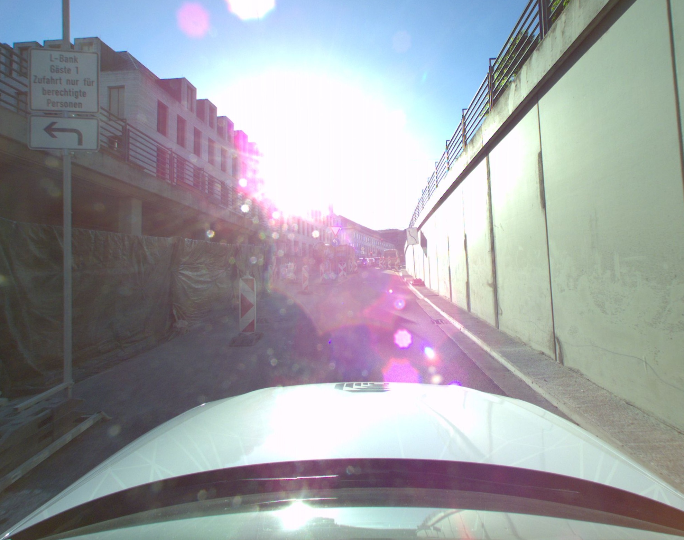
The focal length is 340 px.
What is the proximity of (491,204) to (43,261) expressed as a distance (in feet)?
23.0

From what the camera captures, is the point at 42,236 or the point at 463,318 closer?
the point at 42,236

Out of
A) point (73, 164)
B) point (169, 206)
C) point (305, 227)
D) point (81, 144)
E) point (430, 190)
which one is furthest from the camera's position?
point (305, 227)

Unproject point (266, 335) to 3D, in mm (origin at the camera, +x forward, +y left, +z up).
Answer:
(6738, 1452, -1272)

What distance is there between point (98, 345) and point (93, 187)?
5.01m

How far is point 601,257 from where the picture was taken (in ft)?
11.0

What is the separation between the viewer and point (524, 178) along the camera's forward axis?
195 inches

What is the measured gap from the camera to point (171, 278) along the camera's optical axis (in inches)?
276

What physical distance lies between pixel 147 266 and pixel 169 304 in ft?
3.70

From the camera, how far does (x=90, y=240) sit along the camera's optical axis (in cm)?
482

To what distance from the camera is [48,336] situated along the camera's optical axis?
447cm

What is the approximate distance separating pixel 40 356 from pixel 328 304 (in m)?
7.42

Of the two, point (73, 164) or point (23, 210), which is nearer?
point (73, 164)

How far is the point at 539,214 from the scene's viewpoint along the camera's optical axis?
4573mm

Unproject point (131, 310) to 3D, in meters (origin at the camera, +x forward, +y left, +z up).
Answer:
(5.90, 3.54, -0.67)

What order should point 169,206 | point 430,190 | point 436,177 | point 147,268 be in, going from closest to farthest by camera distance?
point 147,268 → point 169,206 → point 436,177 → point 430,190

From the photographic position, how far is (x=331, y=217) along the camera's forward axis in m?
78.9

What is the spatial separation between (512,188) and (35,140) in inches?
240

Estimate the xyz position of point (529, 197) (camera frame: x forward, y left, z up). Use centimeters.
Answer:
(483, -282, 108)

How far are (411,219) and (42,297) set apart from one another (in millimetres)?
21723

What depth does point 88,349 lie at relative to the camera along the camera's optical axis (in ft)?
16.5

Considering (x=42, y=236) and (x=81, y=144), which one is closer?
(x=81, y=144)

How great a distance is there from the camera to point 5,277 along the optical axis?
3780mm
